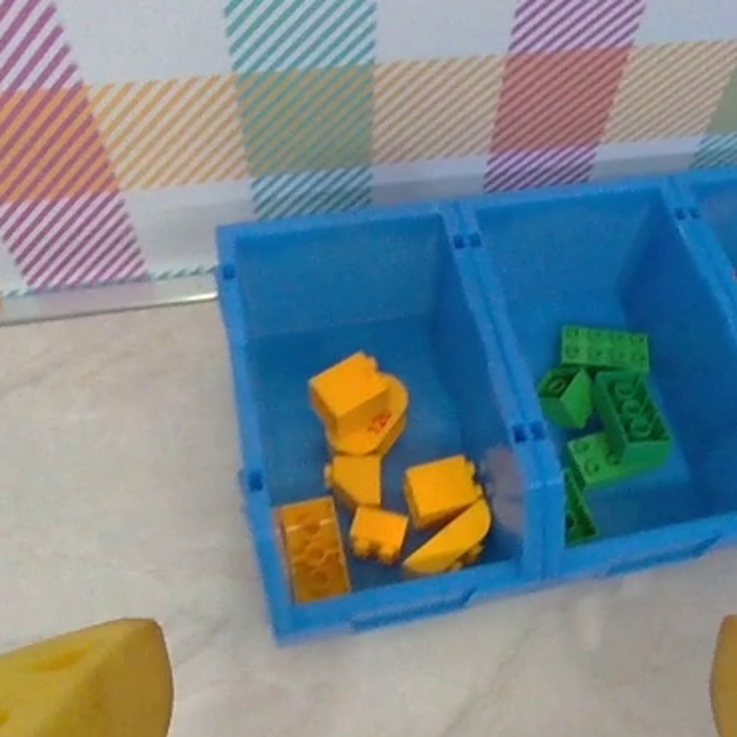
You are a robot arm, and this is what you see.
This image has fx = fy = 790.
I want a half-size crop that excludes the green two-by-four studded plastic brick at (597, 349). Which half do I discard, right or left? right
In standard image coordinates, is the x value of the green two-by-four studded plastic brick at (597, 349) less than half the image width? no
